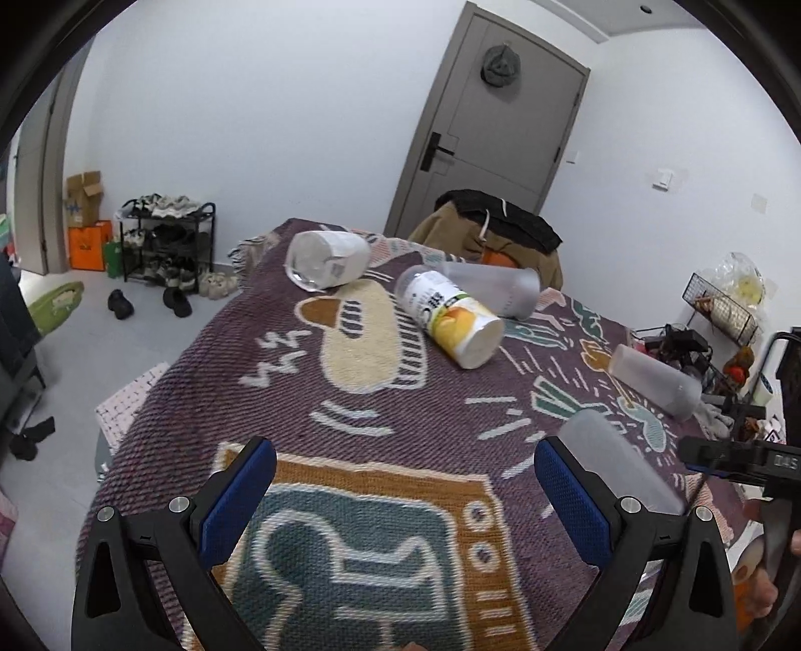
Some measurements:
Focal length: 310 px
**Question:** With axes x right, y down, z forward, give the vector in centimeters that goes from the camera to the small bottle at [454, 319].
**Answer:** (5.1, -2.8, 29.9)

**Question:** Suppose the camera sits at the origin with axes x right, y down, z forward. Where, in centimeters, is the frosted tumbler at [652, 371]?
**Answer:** (41.3, 4.0, 38.8)

